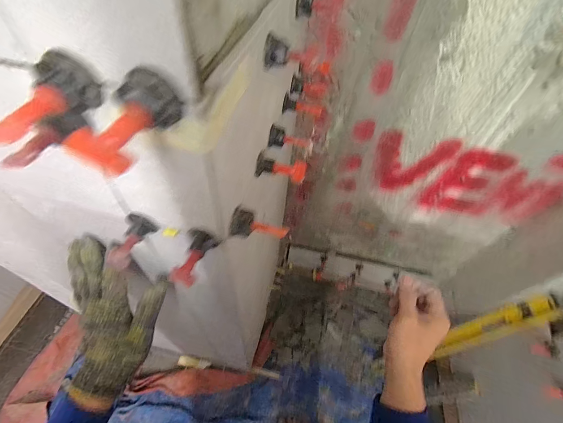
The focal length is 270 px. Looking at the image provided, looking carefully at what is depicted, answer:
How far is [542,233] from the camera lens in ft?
2.447

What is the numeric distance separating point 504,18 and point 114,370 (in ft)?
2.593

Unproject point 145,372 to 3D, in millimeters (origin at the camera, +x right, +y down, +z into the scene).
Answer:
(-618, 726, 1225)

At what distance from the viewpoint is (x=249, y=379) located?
1303 millimetres

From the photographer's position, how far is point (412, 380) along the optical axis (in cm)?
35.7

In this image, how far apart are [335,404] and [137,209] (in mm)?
1453

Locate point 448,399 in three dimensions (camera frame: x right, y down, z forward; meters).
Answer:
(0.649, 0.729, 1.049)

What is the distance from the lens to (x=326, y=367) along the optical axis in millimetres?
1402

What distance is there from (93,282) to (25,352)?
1378mm

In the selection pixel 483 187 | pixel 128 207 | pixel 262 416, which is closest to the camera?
pixel 128 207

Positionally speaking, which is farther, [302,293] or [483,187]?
[302,293]

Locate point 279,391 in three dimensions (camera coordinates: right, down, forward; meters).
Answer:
(-0.008, 0.877, 1.321)

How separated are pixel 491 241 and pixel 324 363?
3.225ft

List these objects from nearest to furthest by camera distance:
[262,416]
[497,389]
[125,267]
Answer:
[125,267]
[497,389]
[262,416]

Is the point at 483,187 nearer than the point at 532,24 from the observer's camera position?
No

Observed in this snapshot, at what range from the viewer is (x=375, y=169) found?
0.775 m

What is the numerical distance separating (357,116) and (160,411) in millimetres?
1445

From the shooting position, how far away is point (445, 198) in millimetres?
807

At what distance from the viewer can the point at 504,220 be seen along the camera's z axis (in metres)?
0.824

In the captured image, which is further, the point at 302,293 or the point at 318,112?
the point at 302,293

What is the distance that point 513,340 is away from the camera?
783 millimetres

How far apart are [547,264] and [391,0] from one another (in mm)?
784

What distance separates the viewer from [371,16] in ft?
1.622
